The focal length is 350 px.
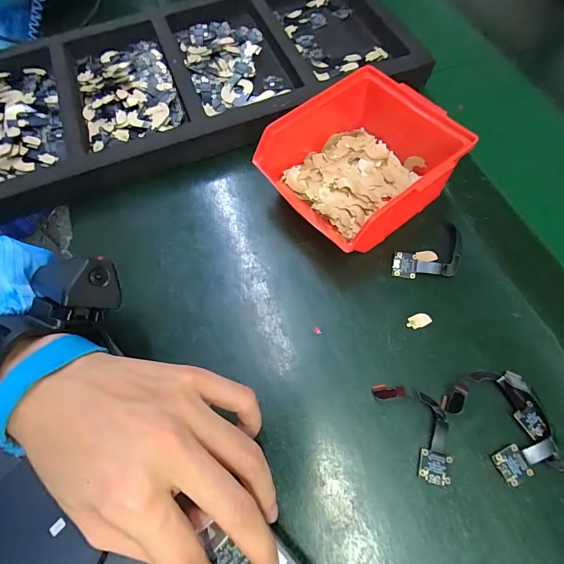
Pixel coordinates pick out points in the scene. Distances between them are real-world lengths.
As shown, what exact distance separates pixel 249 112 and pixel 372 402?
0.902ft

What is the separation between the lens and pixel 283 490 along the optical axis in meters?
0.23

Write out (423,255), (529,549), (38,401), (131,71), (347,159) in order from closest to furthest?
(38,401), (529,549), (423,255), (347,159), (131,71)

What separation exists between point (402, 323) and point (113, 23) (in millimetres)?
458

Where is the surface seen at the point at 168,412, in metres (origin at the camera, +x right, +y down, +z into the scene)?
(-0.056, 0.064, 0.172)

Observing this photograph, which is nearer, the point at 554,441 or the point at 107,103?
the point at 554,441

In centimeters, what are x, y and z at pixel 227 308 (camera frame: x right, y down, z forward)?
(-4.4, 2.1, 28.3)

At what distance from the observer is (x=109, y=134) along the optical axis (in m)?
0.35

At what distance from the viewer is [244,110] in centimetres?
33.1

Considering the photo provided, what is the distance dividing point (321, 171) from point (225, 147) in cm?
9.7

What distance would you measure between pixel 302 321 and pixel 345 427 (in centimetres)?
8.1

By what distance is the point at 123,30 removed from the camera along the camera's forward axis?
0.40 meters

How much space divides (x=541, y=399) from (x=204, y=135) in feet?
1.11

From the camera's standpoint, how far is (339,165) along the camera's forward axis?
32.1 centimetres

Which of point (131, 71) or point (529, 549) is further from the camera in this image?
point (131, 71)

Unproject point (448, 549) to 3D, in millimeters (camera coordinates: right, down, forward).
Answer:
(101, 162, 212)

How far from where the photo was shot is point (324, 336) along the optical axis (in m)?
0.27

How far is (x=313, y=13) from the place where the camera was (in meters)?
0.41

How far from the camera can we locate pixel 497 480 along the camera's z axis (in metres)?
0.23

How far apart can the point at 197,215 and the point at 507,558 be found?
0.33 m

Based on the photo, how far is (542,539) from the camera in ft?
0.69

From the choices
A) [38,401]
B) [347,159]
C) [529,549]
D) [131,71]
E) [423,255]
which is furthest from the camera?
[131,71]

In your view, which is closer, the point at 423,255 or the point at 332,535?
the point at 332,535
